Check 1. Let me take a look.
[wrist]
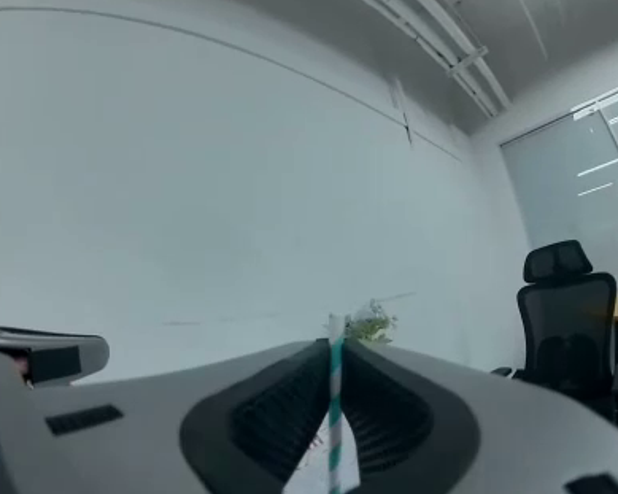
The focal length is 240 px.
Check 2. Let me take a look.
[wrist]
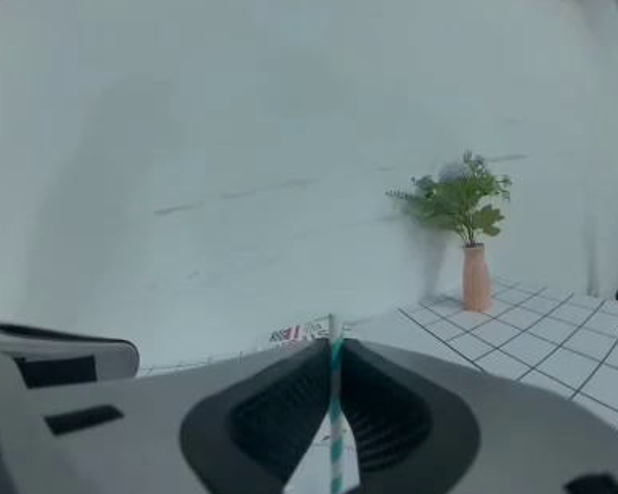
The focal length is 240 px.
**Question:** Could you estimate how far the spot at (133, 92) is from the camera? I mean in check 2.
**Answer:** Looking through the camera, the spot at (133, 92) is about 41.4 cm away.

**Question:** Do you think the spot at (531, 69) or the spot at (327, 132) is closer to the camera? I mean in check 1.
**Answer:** Out of the spot at (531, 69) and the spot at (327, 132), closest to the camera is the spot at (327, 132).

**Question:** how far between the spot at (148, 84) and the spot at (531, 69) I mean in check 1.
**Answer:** distance from the spot at (148, 84) to the spot at (531, 69) is roughly 345.9 cm

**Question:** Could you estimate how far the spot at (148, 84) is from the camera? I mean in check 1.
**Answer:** The distance between the camera and the spot at (148, 84) comes out to 66.3 cm.

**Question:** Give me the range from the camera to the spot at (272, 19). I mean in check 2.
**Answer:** From where the picture was taken, the spot at (272, 19) is about 43.1 cm away.

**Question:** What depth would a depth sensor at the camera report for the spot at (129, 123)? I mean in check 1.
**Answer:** Looking through the camera, the spot at (129, 123) is about 62.1 cm away.

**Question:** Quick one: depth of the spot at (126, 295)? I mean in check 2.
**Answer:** The spot at (126, 295) lies at roughly 45.6 cm from the camera.

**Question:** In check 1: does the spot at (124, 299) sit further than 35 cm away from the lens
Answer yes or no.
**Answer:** Yes

